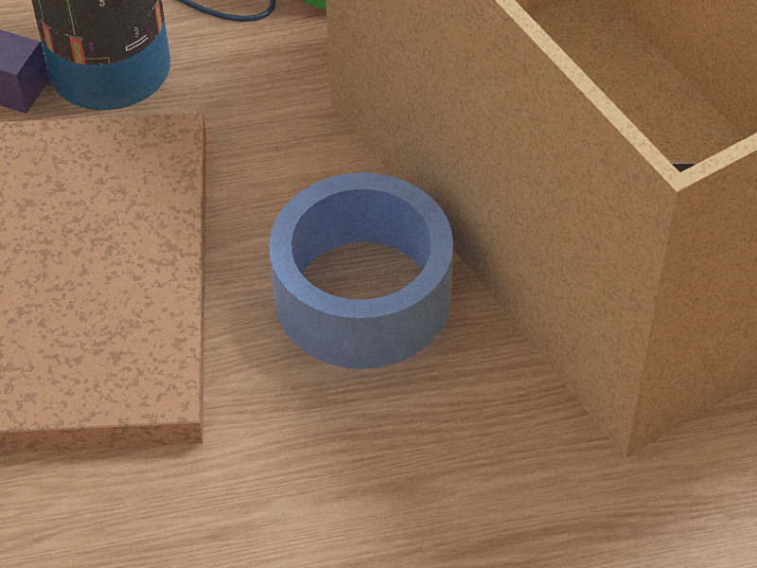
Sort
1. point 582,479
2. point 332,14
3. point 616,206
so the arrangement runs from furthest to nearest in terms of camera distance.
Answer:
1. point 332,14
2. point 582,479
3. point 616,206

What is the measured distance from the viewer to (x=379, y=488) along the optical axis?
94.0 centimetres

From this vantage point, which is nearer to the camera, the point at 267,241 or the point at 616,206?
the point at 616,206

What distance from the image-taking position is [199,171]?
1.041 metres

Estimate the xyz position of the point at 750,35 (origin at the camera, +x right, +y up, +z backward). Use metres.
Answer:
(0.212, 0.141, -1.023)

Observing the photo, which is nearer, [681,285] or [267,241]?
[681,285]

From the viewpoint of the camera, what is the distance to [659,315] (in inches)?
33.43

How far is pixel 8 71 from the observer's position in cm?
107.2

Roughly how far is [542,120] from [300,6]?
0.337 metres

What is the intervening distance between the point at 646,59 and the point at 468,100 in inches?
9.22

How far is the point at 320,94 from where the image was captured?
1.106 m

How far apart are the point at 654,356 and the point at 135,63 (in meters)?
0.382

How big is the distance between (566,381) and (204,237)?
0.226m

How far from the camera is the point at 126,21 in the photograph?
104.8 centimetres

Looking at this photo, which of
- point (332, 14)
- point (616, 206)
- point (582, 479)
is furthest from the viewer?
point (332, 14)

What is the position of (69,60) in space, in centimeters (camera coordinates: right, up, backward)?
(-18.3, 13.3, -106.9)

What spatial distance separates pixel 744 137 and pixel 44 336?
429mm

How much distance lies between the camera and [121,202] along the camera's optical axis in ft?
3.373

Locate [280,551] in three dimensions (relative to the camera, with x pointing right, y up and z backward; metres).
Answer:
(-0.050, -0.136, -0.918)

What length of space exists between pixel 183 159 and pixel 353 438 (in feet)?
0.671

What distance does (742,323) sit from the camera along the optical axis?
2.984 ft

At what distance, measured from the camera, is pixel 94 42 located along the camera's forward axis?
1052 millimetres
